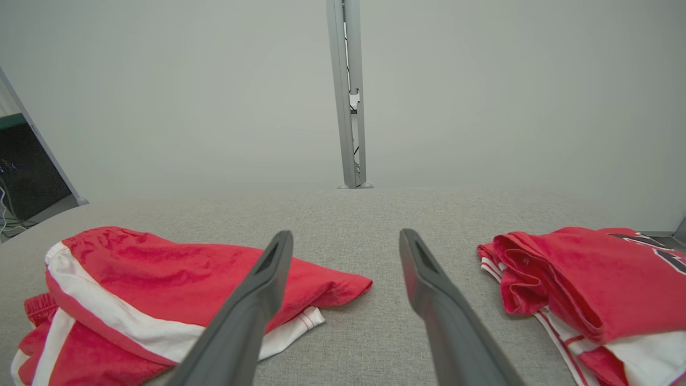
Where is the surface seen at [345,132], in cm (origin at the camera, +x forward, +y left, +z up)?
(72.7, -1.1, 22.7)

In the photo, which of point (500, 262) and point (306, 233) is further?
point (306, 233)

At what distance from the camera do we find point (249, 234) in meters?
0.372

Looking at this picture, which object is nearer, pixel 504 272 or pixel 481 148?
pixel 504 272

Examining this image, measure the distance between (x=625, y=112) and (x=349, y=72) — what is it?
68.5 cm

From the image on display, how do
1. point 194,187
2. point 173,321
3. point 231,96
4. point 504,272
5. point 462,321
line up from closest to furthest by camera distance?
point 462,321 → point 173,321 → point 504,272 → point 231,96 → point 194,187

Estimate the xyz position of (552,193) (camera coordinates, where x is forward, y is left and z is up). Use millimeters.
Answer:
(436, -354, 37)

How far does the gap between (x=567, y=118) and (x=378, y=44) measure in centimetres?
50.4

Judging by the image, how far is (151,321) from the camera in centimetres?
21.9

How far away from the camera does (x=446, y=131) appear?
0.696 metres

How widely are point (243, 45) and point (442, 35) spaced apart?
1.538ft

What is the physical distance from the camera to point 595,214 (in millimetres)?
371

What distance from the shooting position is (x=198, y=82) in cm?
69.1

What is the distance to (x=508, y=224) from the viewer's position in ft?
1.154

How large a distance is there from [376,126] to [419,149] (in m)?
0.137

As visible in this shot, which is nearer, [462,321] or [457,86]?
[462,321]

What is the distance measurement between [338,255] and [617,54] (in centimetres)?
78.0

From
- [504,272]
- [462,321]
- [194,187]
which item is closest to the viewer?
[462,321]

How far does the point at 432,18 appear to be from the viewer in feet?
1.873

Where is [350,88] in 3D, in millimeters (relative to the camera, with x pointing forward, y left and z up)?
(671, -21, 322)

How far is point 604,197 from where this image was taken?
731mm

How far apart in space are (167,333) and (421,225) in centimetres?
30.0

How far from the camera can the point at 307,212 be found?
416 millimetres
